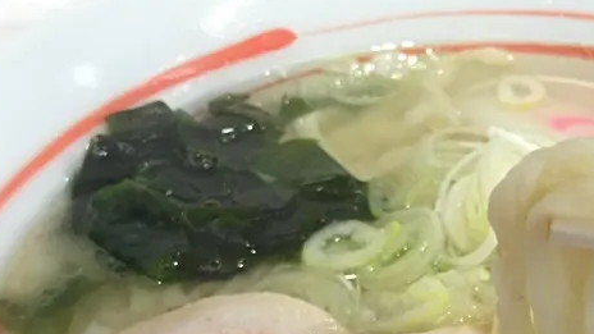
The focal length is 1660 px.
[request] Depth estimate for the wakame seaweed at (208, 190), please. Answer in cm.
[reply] 35.7 cm
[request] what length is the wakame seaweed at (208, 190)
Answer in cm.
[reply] 6.2 cm
